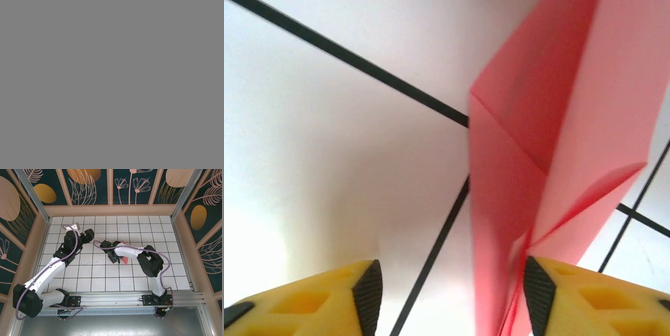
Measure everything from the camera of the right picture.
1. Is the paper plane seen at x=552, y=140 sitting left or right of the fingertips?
Right.
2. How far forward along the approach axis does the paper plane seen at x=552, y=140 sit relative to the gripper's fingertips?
4.5 cm.
